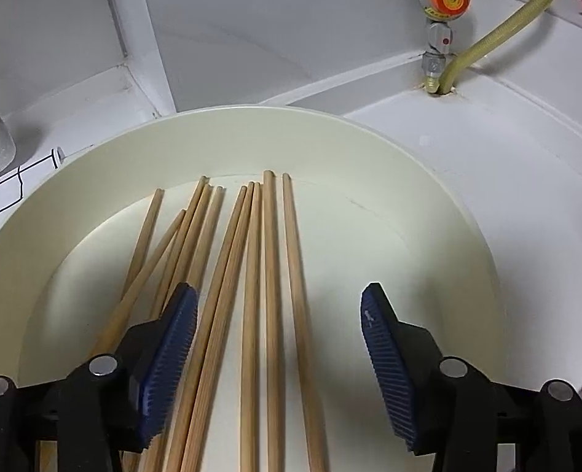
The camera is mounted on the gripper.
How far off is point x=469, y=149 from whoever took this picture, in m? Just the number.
0.321
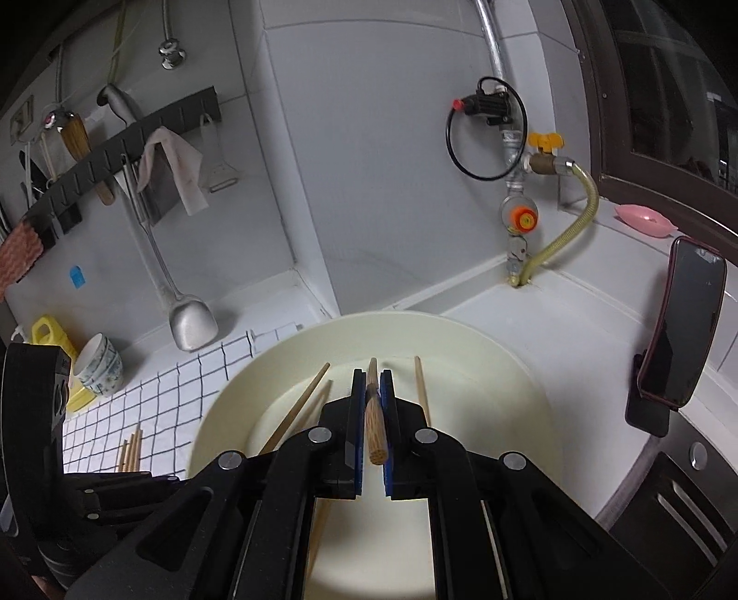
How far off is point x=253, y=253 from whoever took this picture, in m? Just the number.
0.504
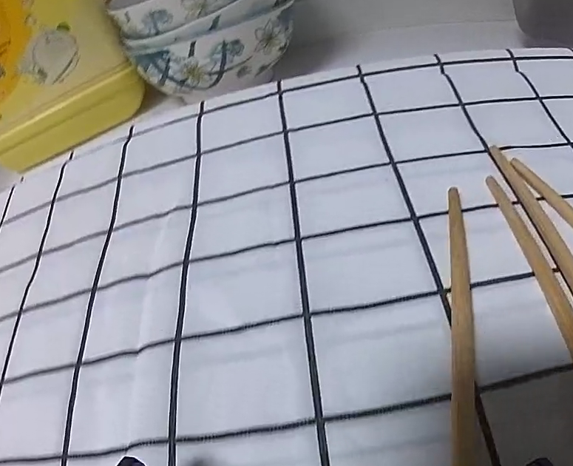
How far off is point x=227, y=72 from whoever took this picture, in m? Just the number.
0.266
